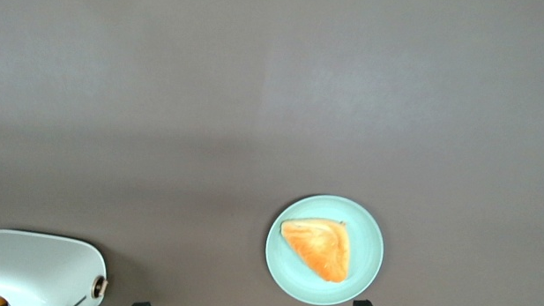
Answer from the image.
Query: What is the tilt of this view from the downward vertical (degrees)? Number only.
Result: 7
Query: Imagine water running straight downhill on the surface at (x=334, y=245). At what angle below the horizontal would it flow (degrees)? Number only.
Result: 24
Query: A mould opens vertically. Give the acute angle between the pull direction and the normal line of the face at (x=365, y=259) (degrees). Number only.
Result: 6
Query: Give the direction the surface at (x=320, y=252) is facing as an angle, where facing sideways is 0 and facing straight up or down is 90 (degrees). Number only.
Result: 87
